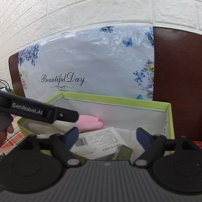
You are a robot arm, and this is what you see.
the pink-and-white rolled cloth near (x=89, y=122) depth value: 272 mm
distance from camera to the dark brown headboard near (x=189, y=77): 175 mm
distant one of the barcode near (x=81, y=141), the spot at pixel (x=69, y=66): the spot at pixel (x=69, y=66)
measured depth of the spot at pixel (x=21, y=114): 98 mm
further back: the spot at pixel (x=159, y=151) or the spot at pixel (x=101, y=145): the spot at pixel (x=101, y=145)
